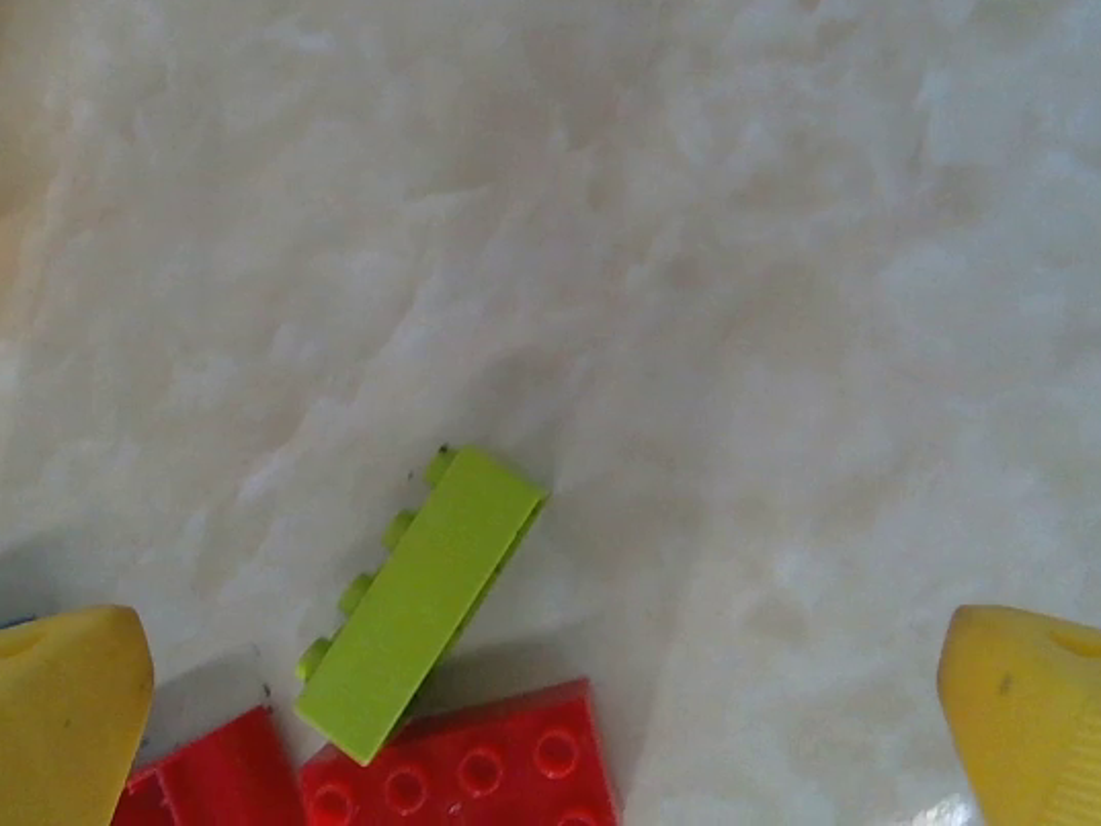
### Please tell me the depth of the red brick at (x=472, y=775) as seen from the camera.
6 inches

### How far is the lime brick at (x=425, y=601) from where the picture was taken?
6 inches

